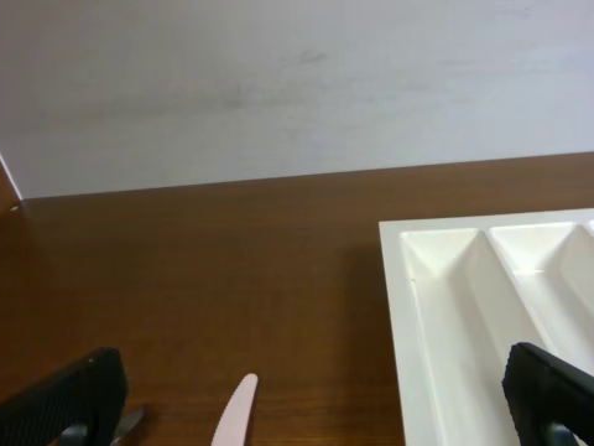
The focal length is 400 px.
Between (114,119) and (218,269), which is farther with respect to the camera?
(114,119)

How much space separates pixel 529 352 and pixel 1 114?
2.454ft

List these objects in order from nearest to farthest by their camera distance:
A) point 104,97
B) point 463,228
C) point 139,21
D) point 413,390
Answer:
point 413,390 < point 463,228 < point 139,21 < point 104,97

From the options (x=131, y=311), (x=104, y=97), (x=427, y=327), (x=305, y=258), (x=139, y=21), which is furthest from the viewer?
(x=104, y=97)

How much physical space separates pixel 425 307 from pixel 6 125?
0.655 m

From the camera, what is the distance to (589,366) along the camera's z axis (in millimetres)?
267

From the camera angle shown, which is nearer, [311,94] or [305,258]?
[305,258]

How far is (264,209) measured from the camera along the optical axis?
53.8 cm

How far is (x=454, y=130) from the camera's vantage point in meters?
0.572

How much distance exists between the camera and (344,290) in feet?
1.227

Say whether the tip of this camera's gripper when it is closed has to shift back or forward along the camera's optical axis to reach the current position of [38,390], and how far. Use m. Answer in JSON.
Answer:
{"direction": "back", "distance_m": 0.023}

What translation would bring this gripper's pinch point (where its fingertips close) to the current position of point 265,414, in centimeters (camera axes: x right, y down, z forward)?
(-2.5, 9.7, 17.9)

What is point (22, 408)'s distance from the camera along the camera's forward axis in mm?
67

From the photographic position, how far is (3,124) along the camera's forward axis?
24.59 inches

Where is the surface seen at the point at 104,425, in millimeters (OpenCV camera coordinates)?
(-42, 44, 89)

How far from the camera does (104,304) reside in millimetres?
408

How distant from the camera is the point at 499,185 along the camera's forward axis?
0.512 meters

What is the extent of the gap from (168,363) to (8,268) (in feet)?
1.001

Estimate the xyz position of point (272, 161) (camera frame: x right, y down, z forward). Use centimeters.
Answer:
(-3.6, -9.3, 61.8)

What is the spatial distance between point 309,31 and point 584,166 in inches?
16.32

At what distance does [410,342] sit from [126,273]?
329 mm

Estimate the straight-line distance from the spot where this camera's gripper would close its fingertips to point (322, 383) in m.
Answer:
0.211

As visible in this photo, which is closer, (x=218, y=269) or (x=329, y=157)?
(x=218, y=269)

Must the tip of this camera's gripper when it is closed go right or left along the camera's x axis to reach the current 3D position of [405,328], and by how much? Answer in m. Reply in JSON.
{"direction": "right", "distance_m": 0.067}

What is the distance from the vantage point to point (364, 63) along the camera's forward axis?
1.776 ft

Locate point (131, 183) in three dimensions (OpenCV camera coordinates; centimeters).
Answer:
(-26.2, -6.2, 65.4)

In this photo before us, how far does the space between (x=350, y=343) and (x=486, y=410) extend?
106 mm
